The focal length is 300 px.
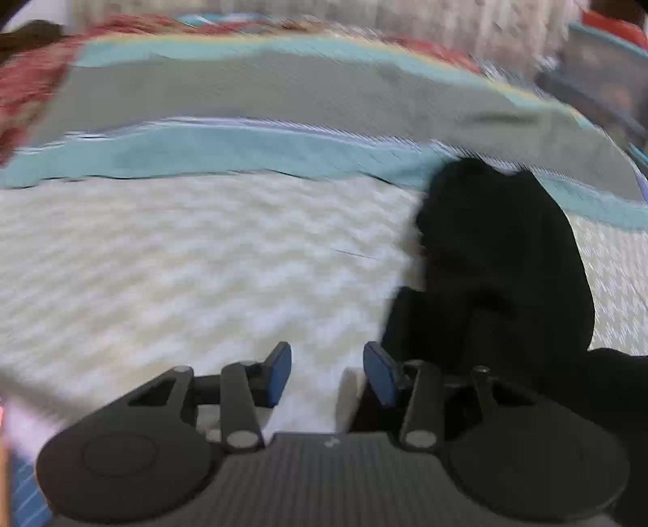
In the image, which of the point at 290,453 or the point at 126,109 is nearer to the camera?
the point at 290,453

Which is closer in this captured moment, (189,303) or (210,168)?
(189,303)

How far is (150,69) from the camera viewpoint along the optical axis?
1.168ft

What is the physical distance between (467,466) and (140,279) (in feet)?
0.724

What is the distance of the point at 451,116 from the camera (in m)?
0.399

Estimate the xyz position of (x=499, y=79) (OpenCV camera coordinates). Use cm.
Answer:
(41.5, -50.0, 54.6)

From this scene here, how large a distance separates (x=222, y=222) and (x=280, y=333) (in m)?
0.118

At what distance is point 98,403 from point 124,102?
432mm

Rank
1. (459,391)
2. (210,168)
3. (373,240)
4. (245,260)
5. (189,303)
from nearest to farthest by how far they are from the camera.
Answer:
(459,391) → (189,303) → (245,260) → (373,240) → (210,168)

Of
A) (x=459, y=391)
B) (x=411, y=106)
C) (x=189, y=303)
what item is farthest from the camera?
(x=411, y=106)

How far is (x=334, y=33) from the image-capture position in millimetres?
475

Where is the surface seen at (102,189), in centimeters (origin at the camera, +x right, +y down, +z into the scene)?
(-26.4, -10.3, 26.1)

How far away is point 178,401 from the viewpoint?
71 millimetres

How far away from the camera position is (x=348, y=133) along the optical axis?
0.349 metres

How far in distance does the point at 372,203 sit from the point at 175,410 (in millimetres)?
265

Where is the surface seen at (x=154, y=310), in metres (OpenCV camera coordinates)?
(-0.117, 0.020, 0.172)

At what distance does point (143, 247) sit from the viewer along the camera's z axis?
211mm

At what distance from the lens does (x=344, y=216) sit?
0.883 feet

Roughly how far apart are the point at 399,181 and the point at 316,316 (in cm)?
21.4

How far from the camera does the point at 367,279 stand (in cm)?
22.5

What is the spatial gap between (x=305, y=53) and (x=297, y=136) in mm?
239

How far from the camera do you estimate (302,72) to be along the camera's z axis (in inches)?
15.19

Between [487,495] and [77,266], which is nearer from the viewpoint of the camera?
[487,495]
